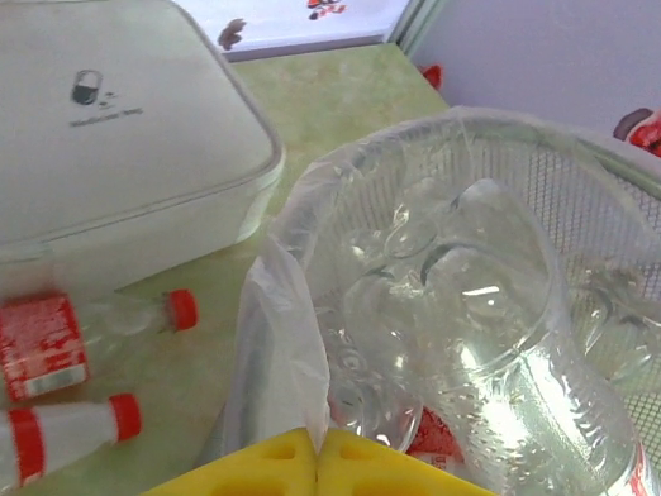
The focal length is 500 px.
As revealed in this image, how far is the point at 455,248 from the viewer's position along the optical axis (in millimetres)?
200

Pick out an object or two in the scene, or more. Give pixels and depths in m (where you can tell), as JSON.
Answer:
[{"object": "big clear bottle", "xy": [510, 357]}, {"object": "bag liner", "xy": [286, 332], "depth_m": 0.104}]

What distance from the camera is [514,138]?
0.617ft

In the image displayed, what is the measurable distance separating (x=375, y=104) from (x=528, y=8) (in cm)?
23.1

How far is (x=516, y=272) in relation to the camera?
202 mm

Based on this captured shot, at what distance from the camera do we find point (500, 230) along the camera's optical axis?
0.657 ft

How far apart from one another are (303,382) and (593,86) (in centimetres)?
66.9

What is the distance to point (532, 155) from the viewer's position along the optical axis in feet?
0.633

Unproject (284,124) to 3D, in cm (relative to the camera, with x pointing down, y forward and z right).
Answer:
(-14.1, 57.3, -5.3)

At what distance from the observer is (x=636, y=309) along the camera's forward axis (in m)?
0.208

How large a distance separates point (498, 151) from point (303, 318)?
119mm

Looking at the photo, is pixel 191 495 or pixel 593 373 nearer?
pixel 191 495

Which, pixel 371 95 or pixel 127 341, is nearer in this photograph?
pixel 127 341

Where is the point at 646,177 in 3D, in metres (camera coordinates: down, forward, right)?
(-0.027, 0.196, 0.122)

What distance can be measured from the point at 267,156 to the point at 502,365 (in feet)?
0.866

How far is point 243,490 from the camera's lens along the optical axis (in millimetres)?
69

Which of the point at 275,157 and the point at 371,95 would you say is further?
the point at 371,95

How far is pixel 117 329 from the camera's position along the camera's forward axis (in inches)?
12.78
